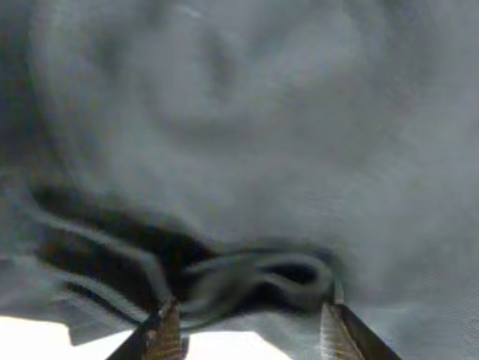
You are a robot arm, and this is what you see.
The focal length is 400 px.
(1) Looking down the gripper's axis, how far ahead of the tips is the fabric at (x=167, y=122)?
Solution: 4.2 centimetres
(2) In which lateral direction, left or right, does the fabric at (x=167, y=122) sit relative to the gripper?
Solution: left
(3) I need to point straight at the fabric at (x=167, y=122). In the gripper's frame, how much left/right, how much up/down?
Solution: left 2.8 centimetres / up 3.6 centimetres
